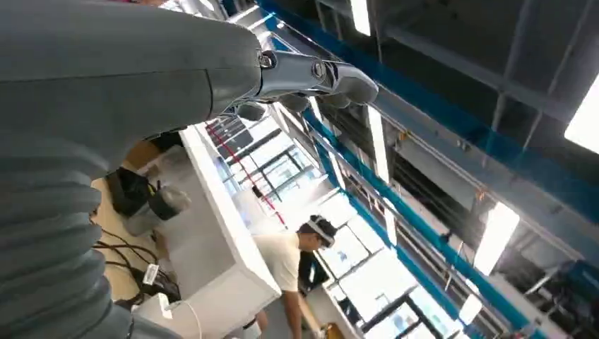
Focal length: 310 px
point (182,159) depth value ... 119 centimetres
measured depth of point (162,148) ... 123 centimetres
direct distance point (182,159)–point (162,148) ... 11 centimetres
